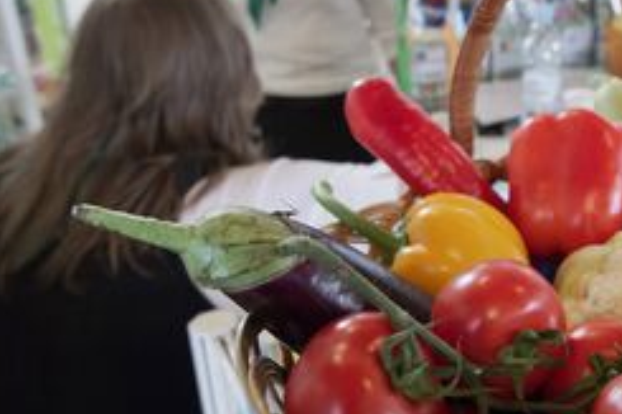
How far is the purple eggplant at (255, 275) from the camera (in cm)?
43.9
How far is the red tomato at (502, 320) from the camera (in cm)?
43.0
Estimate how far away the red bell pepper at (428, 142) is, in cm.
66.7
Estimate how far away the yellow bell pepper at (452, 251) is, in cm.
54.7
